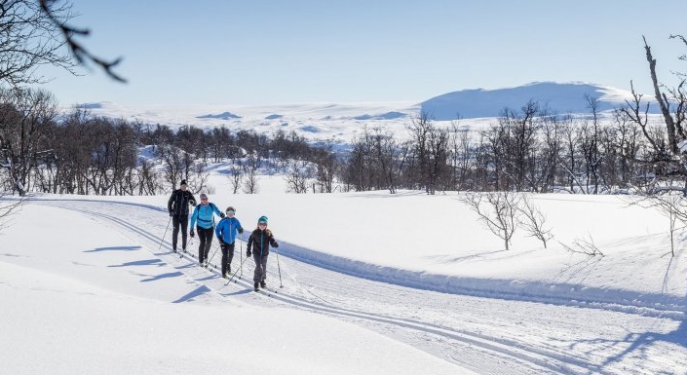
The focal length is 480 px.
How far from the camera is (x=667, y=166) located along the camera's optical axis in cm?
990

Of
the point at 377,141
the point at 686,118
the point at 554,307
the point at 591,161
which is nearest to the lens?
the point at 554,307

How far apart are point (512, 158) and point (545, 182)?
7529 mm

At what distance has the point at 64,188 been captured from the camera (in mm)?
58810

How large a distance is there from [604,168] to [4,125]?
221 ft

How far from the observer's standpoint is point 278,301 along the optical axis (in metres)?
9.99

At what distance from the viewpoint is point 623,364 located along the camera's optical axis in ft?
20.1

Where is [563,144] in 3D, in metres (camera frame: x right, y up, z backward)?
(31.71, 6.17, -68.69)

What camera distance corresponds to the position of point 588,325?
7.80 m

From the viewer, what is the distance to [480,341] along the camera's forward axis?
23.2ft

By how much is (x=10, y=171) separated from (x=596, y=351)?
2661 cm

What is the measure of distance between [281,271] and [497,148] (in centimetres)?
4993

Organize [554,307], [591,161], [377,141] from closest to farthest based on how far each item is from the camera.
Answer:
[554,307]
[591,161]
[377,141]

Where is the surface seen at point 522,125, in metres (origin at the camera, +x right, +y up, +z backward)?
(19.09, 6.64, -50.81)

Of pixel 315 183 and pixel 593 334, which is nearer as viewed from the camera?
pixel 593 334

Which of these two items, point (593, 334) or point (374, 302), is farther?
point (374, 302)

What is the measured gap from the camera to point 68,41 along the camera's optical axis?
2.32 m

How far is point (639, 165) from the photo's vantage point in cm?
1072

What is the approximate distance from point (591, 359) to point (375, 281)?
6.49m

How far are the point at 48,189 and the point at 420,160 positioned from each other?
4333cm

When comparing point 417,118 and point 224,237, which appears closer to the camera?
point 224,237

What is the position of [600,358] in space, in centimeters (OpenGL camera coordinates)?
(341, -227, -633)

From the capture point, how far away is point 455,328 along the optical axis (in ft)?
25.4
